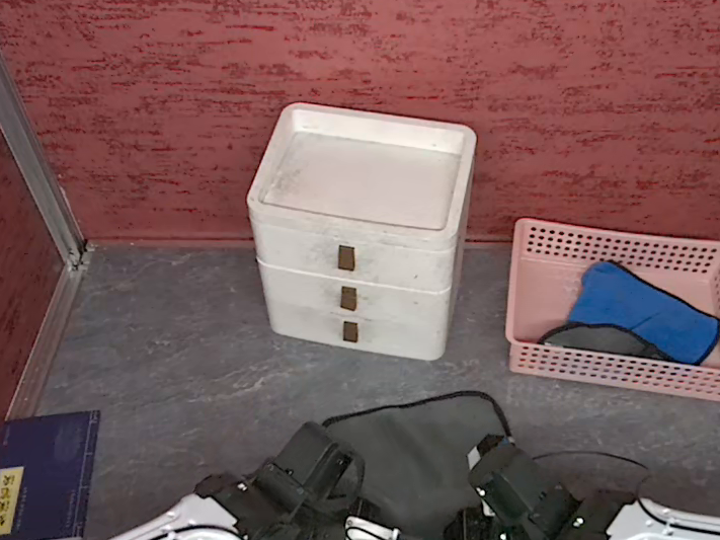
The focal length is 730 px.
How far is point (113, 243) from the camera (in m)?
1.259
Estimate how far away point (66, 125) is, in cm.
109.0
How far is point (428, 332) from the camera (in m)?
1.051
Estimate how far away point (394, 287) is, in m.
0.974
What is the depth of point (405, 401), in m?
1.039
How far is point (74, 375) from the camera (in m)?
1.073
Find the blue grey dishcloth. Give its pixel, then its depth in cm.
(616, 309), 114.1 cm
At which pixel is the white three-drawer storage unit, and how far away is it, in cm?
(360, 216), 92.7 cm
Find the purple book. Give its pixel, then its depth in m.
(42, 492), 0.938 m
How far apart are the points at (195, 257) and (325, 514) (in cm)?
62.6
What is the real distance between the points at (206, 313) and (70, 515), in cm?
35.6
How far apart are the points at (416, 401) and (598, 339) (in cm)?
28.9
